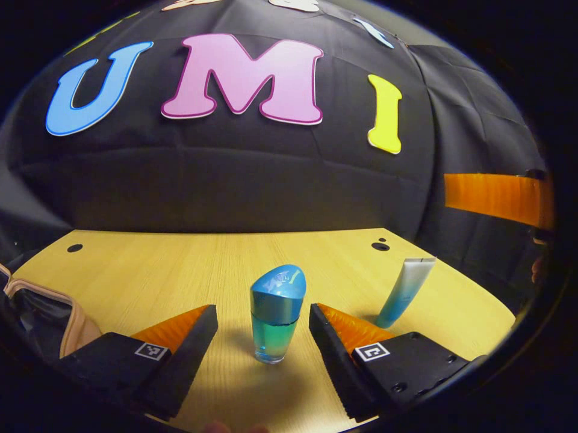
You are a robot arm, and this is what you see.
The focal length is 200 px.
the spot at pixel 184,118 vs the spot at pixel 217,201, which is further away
The spot at pixel 217,201
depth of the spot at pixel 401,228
Roughly 70.6 cm
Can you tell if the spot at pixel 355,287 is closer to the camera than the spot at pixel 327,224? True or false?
True
